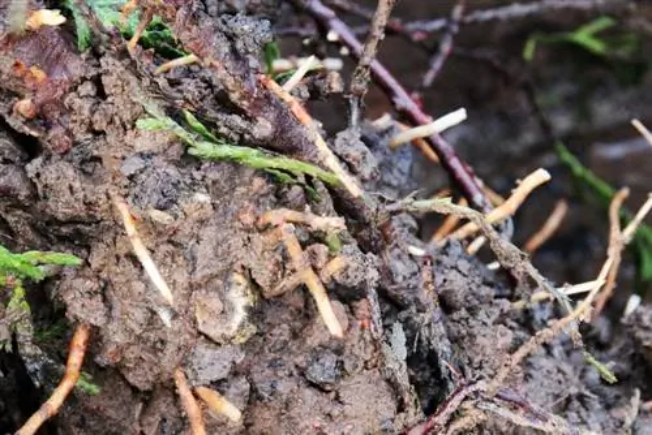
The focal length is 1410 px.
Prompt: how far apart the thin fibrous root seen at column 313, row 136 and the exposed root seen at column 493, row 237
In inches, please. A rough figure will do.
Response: A straight line from the thin fibrous root seen at column 313, row 136 to the exposed root seen at column 493, row 237 would be 2 inches long.

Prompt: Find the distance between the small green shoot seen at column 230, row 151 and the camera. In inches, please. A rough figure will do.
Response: The distance from the camera to the small green shoot seen at column 230, row 151 is 11 inches.

